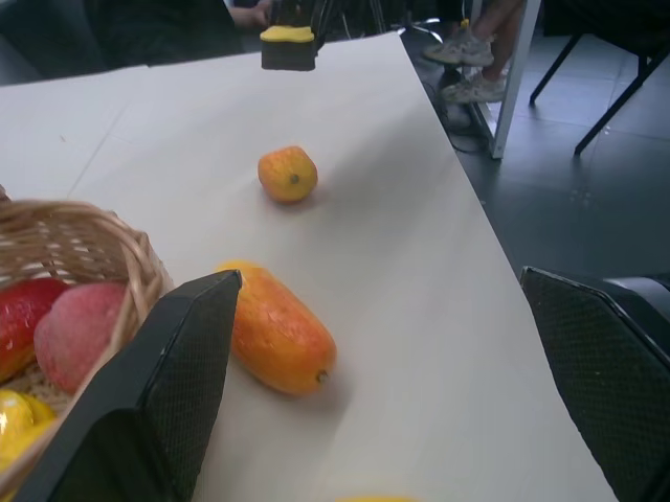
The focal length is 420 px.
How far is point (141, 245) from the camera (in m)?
0.228
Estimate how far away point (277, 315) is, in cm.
23.5
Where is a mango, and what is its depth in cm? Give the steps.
Pixel: (280, 342)
Endpoints: (238, 359), (298, 299)
Size in the image = sqrt((298 - 238)^2 + (359 - 299)^2) = 85 px
Actual size ≈ 4.9 cm
Depth = focal length * actual size / size in the image = 420 * 4.9 / 85 = 24.2 cm
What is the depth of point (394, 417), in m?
0.234
